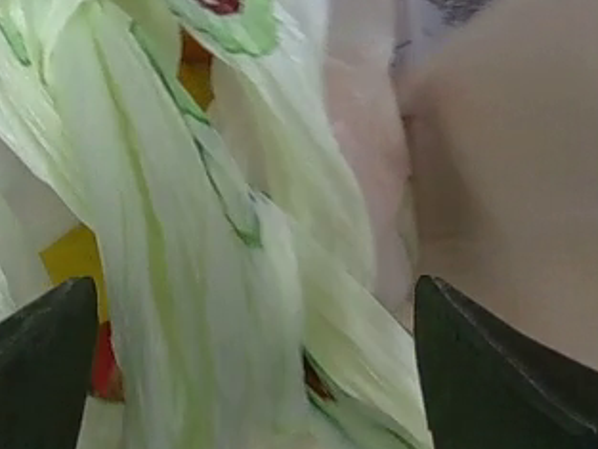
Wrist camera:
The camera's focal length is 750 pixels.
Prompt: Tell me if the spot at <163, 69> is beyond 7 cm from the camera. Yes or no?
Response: yes

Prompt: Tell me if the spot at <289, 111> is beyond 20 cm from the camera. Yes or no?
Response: no

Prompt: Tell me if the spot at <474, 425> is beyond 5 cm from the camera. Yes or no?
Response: yes

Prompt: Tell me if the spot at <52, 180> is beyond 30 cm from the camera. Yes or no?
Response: no

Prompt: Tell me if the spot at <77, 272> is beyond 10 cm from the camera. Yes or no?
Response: yes

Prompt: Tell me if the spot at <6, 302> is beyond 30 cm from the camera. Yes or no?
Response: no

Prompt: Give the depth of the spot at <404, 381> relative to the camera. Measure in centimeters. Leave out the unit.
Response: 17.0

